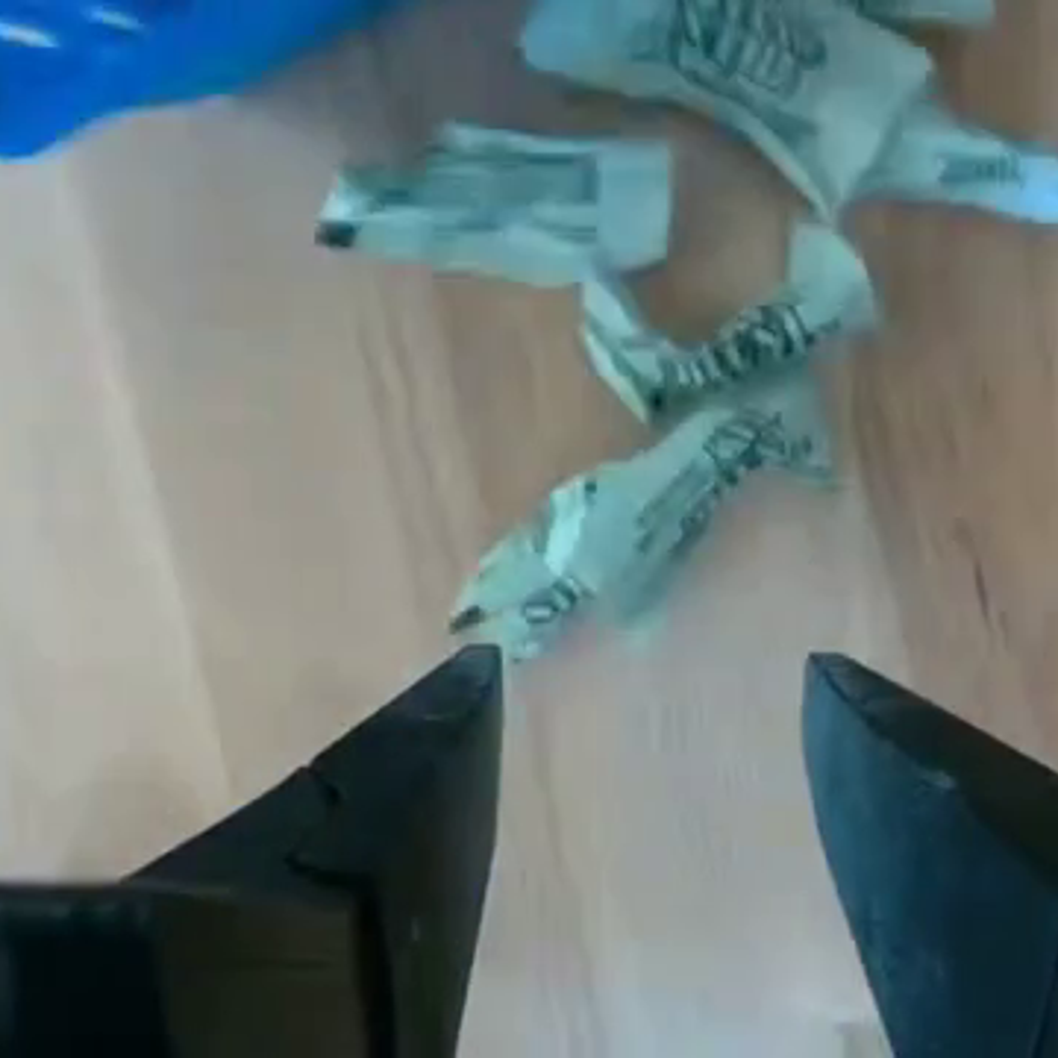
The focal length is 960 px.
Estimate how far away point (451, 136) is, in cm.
15.7
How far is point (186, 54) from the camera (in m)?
0.123
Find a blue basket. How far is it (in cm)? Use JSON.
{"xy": [27, 63], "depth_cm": 12.1}
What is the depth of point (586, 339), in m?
0.173
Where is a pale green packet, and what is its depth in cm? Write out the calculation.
Pixel: (615, 530)
Endpoints: (454, 624), (824, 426)
Span in the image = √((824 - 454)² + (624 - 426)²) = 420 px
Real span ≈ 8.0 cm
Distance = focal length × real span / span in the image = 960 × 8.0 / 420 = 18.3 cm
